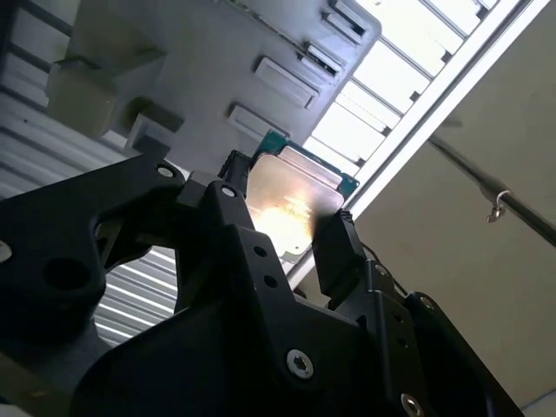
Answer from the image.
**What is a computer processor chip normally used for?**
It carries out the instructions that run a computer's programs.

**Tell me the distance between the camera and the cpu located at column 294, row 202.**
It's about 141 mm away.

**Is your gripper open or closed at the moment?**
It is partly closed, with its fingers around the shiny square piece.

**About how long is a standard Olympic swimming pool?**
50 metres

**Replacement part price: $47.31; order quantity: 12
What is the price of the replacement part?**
$47.31

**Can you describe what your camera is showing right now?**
My black gripper fills the lower part of the view, with a shiny, square metal-topped piece on a green board at its fingertips. Behind it is a grey plate with raised blocks and slots, next to a ribbed metallic surface and a bright slatted area. A plain beige surface with a dark rod or cable across it is on the right.

